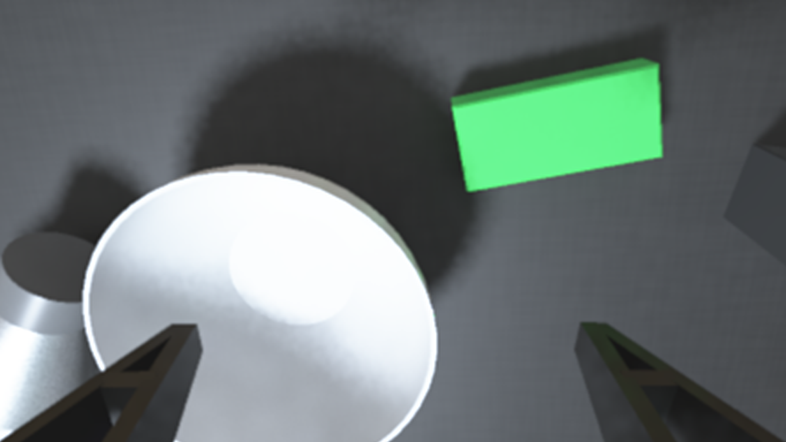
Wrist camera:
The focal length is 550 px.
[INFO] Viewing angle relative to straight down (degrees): 24
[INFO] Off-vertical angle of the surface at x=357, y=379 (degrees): 37
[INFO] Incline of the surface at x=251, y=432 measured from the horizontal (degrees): 72
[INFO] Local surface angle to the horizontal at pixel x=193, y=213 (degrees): 50
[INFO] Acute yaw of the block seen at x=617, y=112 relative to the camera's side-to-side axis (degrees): 12
